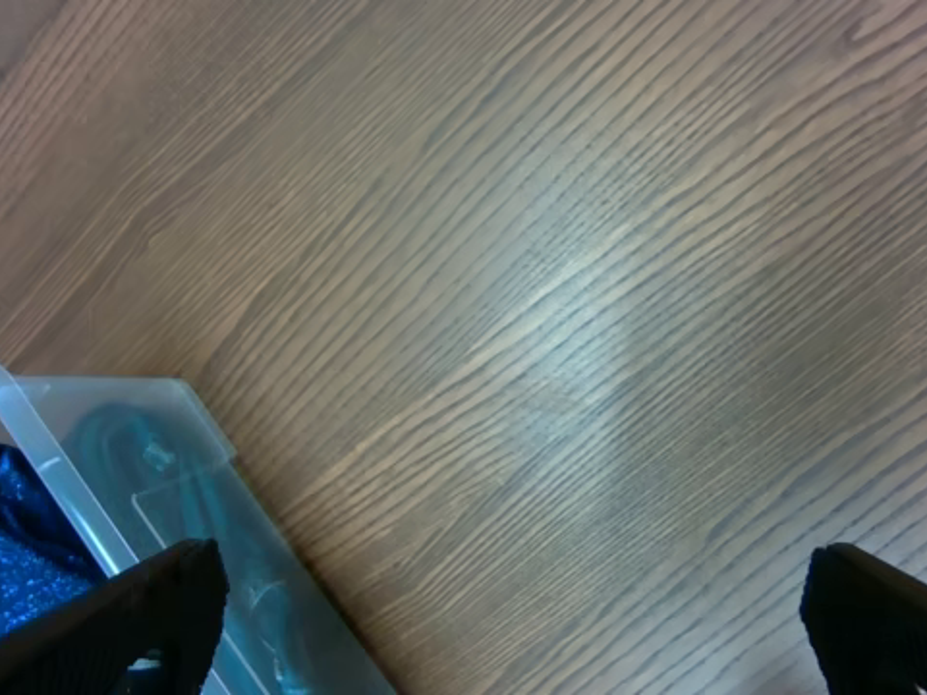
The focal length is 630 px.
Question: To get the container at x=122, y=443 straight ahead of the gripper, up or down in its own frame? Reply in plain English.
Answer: In the end effector's frame, pointing straight at the container at x=122, y=443 requires the gripper to move down.

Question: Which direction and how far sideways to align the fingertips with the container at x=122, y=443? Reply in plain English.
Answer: The side offset from the fingertips to the container at x=122, y=443 works out to 219 mm to the left.

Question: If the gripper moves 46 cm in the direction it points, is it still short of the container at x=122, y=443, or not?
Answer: No.

